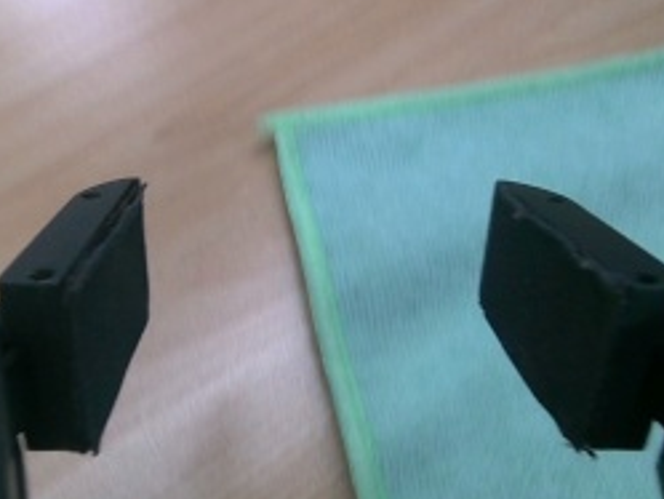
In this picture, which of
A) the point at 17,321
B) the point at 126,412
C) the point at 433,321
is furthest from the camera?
the point at 433,321

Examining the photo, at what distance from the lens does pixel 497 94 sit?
0.735 feet

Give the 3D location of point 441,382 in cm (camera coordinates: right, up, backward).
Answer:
(3.1, -3.9, -17.2)

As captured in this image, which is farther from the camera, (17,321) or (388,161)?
(388,161)

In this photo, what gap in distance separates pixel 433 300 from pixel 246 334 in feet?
0.192

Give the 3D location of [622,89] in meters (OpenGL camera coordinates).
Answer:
(0.111, 0.062, -0.230)

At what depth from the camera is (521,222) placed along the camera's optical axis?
10.0cm

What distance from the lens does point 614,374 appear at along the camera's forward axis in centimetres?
8.1

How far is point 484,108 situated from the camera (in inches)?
8.70

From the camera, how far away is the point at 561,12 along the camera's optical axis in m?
0.248

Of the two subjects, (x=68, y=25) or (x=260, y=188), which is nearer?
(x=260, y=188)

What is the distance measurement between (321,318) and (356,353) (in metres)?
0.015

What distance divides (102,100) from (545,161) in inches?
6.42

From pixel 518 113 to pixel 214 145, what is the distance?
113mm

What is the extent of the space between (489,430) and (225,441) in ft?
0.241

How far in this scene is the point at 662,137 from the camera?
0.724 feet

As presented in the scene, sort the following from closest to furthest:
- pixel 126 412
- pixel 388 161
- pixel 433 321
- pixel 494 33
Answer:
pixel 126 412 → pixel 433 321 → pixel 388 161 → pixel 494 33

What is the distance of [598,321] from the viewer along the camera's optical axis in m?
0.081

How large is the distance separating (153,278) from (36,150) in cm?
6.9

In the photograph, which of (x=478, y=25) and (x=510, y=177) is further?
(x=478, y=25)

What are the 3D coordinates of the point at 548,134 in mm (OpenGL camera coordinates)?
(78, 42, -218)

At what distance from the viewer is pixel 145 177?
0.195 metres

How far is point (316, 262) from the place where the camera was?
0.186 m
